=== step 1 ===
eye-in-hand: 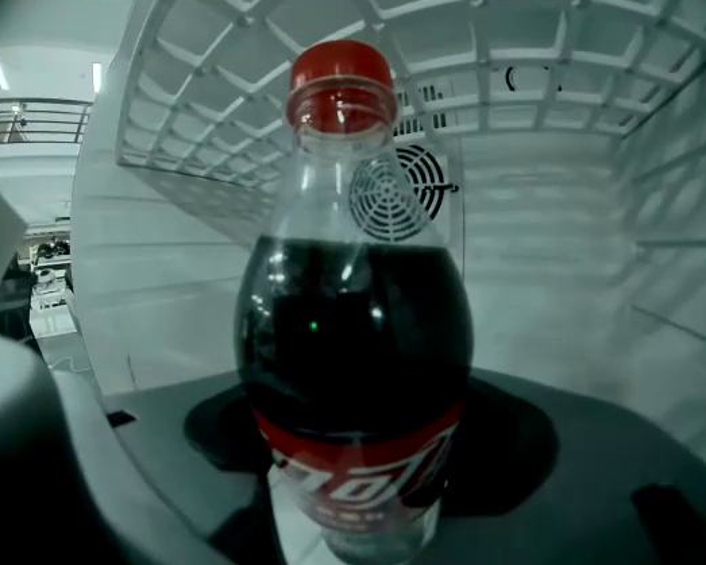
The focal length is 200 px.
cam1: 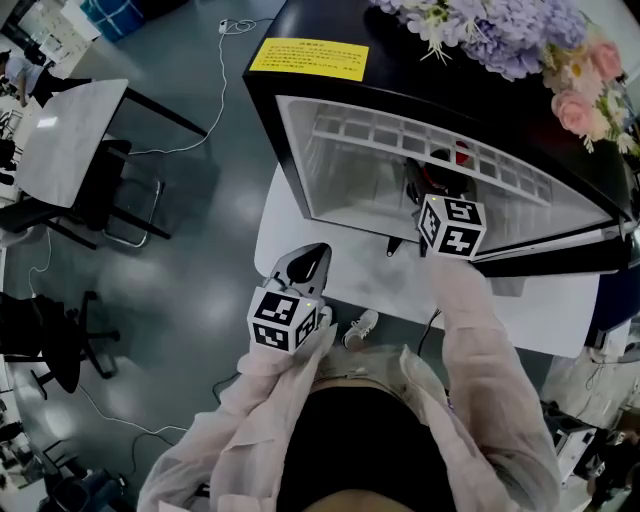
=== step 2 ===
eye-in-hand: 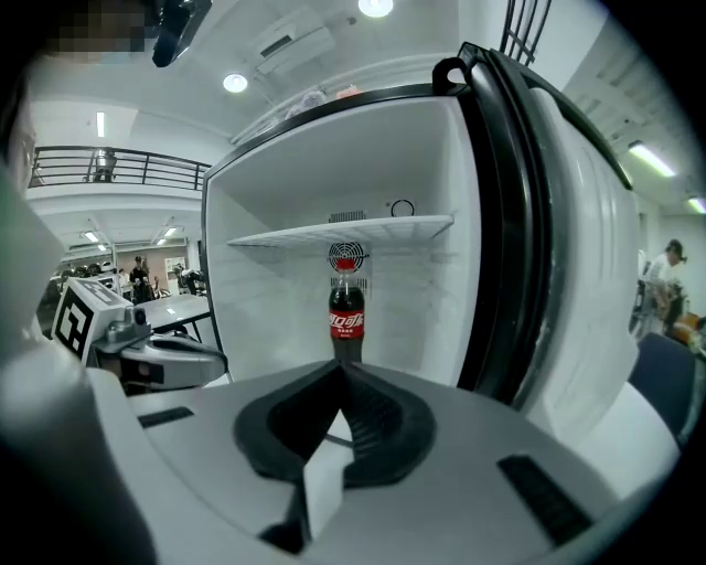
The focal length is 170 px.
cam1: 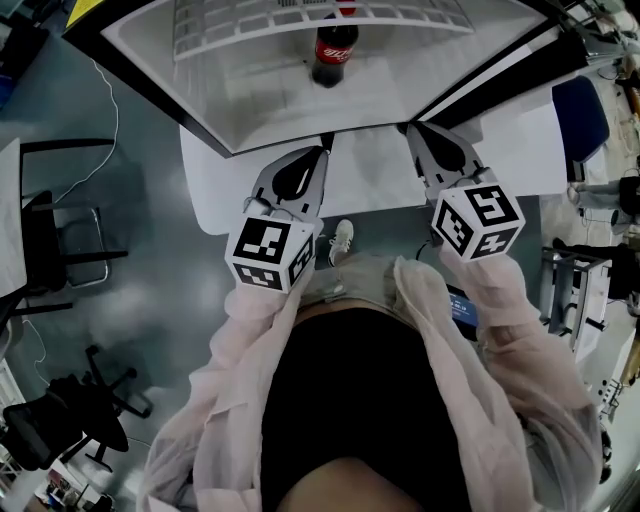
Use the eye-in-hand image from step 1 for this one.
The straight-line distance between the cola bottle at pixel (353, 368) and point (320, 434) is 1.3 inches.
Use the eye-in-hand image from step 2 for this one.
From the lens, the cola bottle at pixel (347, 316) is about 10.3 inches away.
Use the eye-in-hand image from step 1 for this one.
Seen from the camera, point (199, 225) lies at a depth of 7.2 inches.
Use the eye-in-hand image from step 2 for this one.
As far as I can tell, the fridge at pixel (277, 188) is 10.7 inches from the camera.
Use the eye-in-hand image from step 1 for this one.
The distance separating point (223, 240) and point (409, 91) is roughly 8.8 inches.
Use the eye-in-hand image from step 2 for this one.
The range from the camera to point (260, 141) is 6.8 inches.
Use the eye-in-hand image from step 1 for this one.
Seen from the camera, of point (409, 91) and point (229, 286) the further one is point (229, 286).
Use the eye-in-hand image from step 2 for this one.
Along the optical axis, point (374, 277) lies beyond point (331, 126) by 8.3 inches.
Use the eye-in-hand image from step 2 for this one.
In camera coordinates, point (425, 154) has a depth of 6.6 inches.
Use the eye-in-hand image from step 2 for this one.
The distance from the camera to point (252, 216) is 12.5 inches.
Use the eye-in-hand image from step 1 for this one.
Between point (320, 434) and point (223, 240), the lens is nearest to point (320, 434).
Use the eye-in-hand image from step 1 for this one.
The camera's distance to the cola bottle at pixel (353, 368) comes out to 2.6 inches.
